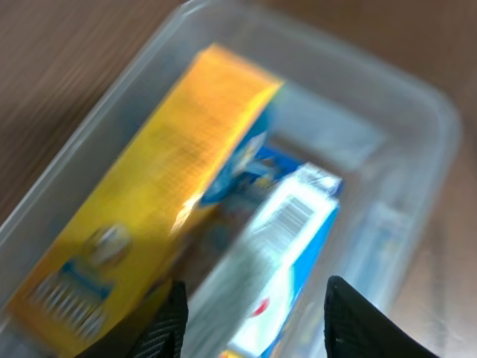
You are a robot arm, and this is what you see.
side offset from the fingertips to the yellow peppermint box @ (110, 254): 5.2 cm left.
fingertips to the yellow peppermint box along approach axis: 2.8 cm.
